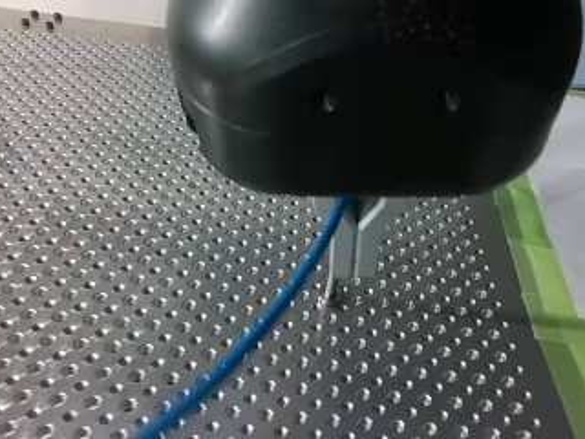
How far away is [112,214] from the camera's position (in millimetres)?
455

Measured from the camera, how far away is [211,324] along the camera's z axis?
37.8 cm

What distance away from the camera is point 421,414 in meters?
0.339

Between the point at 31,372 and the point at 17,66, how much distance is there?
0.416m

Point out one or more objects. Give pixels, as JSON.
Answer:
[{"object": "blue cable", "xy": [258, 333]}]

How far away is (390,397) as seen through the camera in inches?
13.78

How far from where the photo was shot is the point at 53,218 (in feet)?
1.457

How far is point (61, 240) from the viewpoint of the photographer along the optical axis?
426mm

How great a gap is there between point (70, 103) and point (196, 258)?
0.265 metres

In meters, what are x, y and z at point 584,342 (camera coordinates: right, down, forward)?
(0.214, 0.091, 0.399)

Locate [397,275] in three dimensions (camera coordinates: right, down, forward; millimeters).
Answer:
(83, 44, 434)

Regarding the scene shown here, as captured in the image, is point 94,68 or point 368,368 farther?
point 94,68

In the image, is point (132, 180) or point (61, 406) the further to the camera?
point (132, 180)

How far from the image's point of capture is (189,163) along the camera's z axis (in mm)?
524

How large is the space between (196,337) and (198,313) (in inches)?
0.80

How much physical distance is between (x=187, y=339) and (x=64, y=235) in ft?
0.465

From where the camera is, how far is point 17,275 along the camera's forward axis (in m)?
0.395

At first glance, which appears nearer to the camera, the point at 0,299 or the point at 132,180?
the point at 0,299
